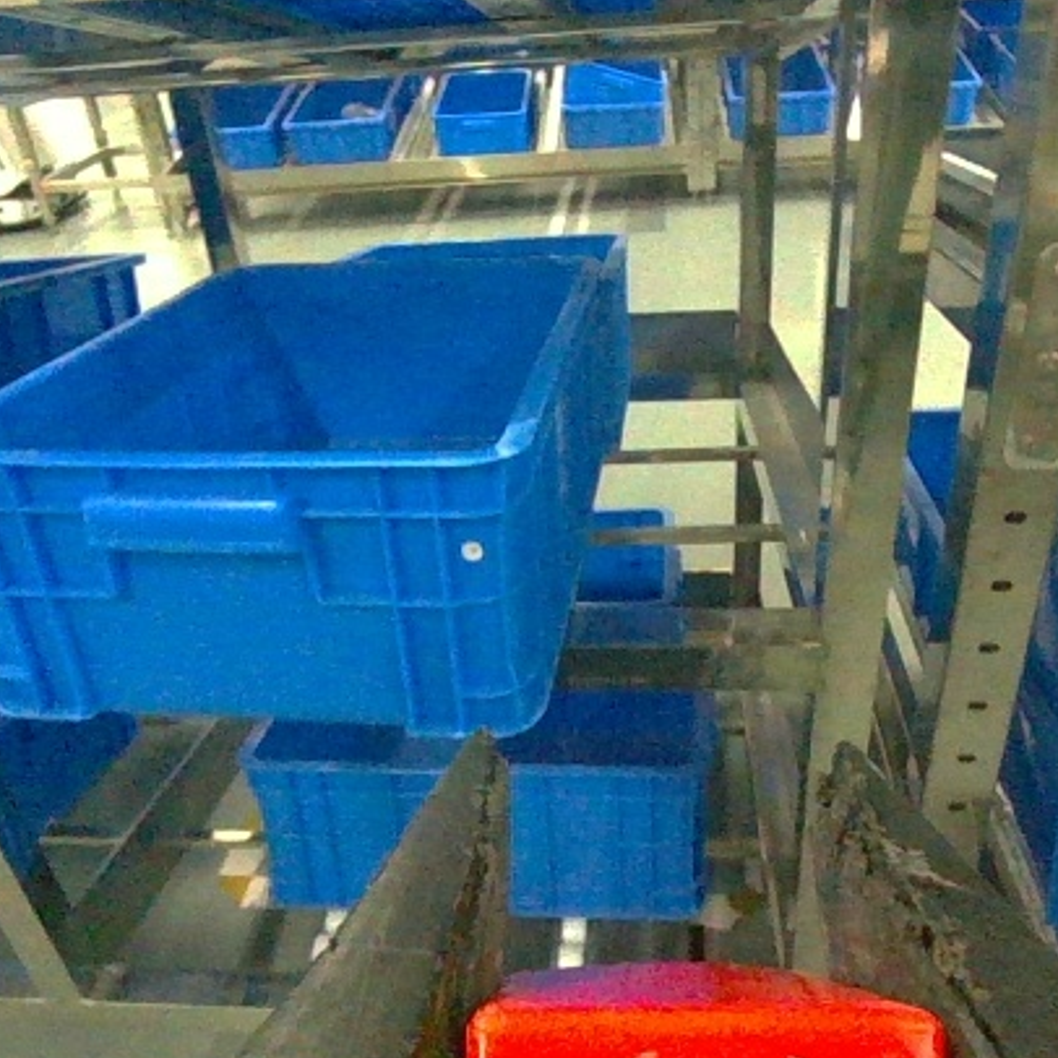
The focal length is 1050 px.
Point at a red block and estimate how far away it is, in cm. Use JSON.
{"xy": [704, 1056], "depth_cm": 6.7}
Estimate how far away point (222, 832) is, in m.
1.22
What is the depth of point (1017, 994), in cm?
6.8
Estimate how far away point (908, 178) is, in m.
0.48
